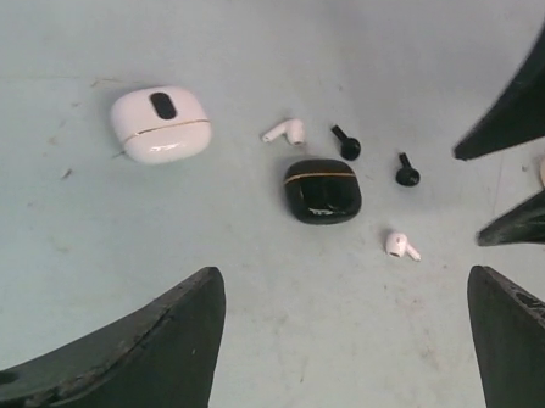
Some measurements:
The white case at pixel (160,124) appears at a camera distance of 31.2 centimeters.
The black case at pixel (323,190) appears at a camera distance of 34.1 centimeters.
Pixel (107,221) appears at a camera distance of 30.3 centimeters.
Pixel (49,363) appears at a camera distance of 8.9 centimeters.
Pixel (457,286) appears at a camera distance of 38.3 centimeters.
